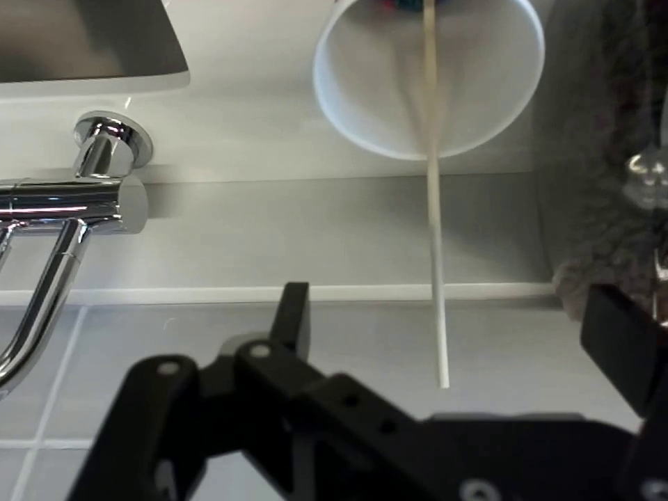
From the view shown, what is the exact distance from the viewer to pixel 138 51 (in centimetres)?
33.2

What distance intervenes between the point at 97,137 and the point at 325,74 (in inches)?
9.23

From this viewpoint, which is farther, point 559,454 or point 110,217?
point 110,217

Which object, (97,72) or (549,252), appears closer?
(549,252)

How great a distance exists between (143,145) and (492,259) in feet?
0.88

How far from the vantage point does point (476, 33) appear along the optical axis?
0.22m

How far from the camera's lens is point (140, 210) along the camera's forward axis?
0.36 meters

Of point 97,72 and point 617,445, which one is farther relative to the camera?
point 97,72

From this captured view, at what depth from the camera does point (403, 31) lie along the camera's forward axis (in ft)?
0.81

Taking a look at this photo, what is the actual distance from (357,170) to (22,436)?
0.29 metres

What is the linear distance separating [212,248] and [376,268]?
0.12m

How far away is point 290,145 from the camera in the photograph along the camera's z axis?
1.259 ft

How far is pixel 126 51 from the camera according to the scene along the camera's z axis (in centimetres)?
33.4

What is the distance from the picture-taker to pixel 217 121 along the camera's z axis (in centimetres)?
36.8

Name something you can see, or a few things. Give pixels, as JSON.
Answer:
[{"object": "wooden stirrer", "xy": [433, 223]}]

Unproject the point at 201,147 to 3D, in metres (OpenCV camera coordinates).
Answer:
(-0.100, -0.079, 0.391)

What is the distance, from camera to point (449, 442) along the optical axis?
80 mm

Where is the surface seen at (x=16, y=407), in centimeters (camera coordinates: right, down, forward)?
(-21.3, 10.5, 34.9)
